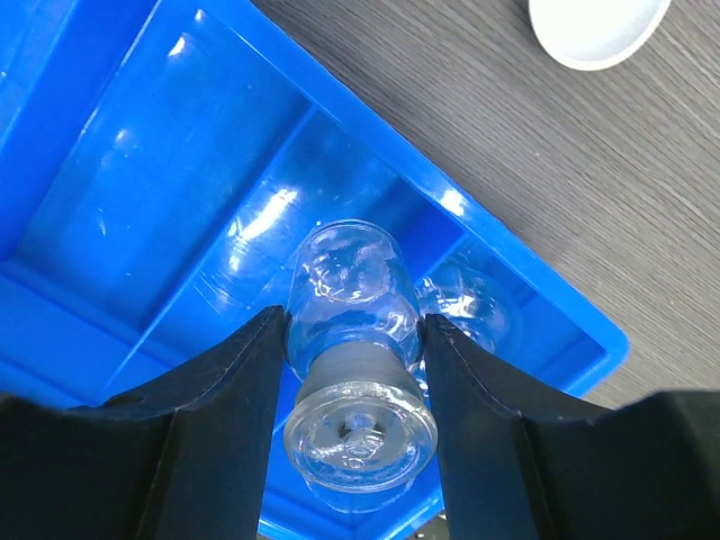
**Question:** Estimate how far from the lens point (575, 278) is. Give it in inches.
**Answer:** about 10.8 in

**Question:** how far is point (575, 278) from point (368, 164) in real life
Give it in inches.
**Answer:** about 5.9 in

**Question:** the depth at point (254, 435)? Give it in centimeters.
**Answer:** about 10.8 cm

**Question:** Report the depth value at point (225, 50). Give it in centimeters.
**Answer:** about 20.6 cm

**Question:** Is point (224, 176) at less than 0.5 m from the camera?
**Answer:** yes

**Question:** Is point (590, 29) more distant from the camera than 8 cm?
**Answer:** yes

